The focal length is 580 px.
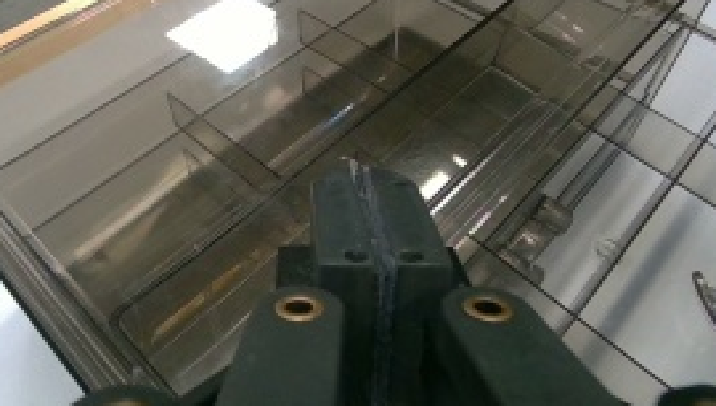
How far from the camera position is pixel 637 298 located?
234 millimetres

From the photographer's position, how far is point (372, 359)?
8.3 cm

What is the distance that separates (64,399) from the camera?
7.69 inches

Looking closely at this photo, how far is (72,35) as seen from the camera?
0.174 m

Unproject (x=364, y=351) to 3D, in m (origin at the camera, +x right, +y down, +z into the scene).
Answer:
(0.001, 0.021, 0.083)

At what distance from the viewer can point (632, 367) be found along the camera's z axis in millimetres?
218

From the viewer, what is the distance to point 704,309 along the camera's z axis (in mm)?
233

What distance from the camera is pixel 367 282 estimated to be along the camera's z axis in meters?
0.082

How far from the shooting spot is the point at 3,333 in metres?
0.208

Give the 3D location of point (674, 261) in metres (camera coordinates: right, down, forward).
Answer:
(0.126, 0.023, 0.245)

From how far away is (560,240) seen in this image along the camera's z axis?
0.814 feet
